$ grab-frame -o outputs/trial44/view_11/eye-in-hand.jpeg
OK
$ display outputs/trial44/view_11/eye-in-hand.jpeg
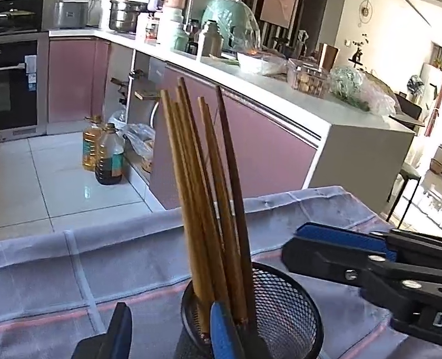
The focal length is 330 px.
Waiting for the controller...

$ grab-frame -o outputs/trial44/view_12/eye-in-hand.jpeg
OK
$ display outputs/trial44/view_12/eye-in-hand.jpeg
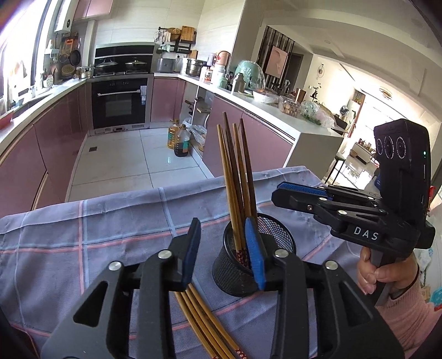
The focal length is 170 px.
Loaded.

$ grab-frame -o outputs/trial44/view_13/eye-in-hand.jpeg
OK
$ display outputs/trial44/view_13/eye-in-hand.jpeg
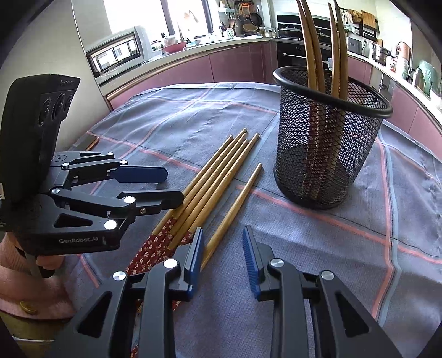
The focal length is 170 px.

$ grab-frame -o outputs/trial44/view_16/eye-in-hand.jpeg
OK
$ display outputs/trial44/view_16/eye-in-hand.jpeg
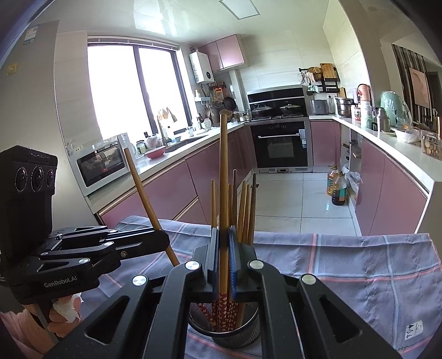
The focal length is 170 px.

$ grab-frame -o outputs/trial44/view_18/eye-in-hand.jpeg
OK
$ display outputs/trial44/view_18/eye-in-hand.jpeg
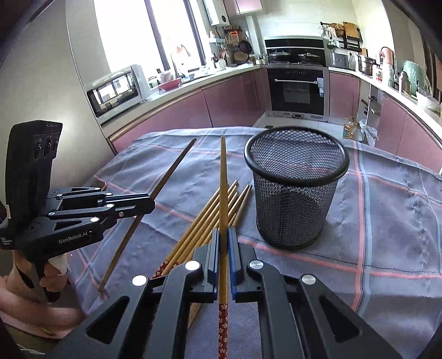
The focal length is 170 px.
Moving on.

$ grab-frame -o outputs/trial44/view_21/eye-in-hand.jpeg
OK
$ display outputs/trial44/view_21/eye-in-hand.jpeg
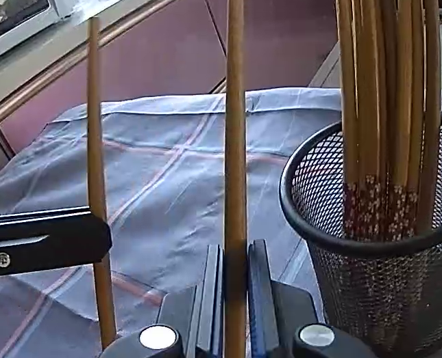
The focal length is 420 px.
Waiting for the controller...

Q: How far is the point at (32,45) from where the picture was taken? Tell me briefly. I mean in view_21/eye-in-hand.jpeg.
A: About 31.2 in.
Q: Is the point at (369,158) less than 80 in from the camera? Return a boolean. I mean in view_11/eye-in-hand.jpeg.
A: True
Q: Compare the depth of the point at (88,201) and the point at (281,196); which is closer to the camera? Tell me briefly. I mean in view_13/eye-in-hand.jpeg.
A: The point at (88,201), by the look of it.
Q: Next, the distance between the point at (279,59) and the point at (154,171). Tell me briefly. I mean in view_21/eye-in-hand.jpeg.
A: 48.3 in or so.
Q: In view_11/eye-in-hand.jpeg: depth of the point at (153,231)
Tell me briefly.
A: It's about 13.5 in away.
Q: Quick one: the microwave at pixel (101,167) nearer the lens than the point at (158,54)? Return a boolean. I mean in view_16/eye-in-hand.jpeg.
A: True
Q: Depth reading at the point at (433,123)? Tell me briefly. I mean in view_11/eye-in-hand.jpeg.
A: Maybe 205.9 in.
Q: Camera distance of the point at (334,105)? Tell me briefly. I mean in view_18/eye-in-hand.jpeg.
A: 62.4 in from the camera.
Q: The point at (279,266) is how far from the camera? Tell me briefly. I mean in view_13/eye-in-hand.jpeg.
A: It's 2.9 in away.
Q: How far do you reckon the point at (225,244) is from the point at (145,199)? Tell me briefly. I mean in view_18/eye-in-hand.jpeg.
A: Best guess: 3.8 in.
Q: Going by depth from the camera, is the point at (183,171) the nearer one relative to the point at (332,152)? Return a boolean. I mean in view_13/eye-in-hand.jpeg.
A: False
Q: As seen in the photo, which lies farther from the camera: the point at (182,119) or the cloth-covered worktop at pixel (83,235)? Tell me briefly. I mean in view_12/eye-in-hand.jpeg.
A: The point at (182,119) is farther.
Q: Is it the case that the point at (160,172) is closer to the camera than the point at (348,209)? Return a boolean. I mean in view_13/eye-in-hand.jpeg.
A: False
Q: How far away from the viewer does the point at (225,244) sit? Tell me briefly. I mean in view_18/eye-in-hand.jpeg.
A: Roughly 4.3 in.
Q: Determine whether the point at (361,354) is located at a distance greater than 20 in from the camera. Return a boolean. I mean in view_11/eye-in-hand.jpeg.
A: False
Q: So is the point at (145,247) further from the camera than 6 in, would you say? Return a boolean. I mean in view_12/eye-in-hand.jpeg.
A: True
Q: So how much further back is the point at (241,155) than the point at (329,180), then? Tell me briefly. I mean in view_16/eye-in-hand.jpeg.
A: The point at (241,155) is farther by 24.4 in.
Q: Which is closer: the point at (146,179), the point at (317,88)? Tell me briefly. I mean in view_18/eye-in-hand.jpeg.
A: Pretty sure it's the point at (146,179).
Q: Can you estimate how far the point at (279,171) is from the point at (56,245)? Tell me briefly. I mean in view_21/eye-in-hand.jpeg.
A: Straight line: 8.8 in.
